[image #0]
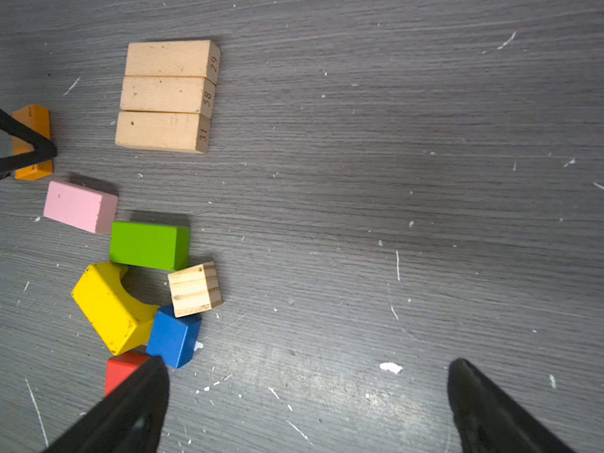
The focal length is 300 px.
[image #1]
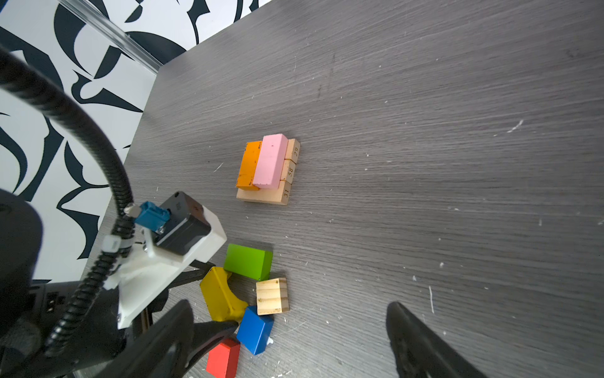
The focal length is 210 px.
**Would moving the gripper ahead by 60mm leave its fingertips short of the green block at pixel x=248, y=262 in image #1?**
Yes.

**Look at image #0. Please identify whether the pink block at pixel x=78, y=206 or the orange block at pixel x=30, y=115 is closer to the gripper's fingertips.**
pink block

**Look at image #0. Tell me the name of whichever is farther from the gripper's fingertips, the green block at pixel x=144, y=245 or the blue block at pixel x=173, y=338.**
green block

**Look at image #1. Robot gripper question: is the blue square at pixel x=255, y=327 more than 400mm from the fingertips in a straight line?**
No.

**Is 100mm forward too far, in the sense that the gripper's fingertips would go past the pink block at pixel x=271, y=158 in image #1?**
No.

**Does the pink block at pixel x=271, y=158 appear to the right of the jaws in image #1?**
No.

